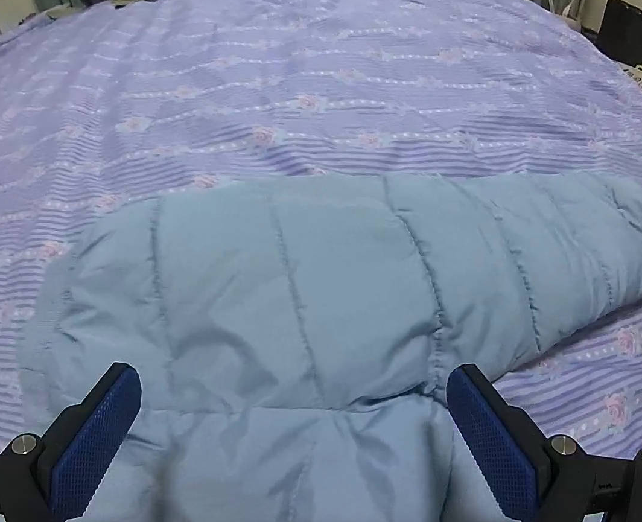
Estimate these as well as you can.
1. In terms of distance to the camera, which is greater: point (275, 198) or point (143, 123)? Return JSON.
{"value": "point (143, 123)"}
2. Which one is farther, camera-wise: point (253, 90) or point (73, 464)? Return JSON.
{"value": "point (253, 90)"}
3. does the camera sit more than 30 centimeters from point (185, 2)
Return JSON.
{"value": true}
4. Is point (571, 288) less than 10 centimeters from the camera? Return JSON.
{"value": false}
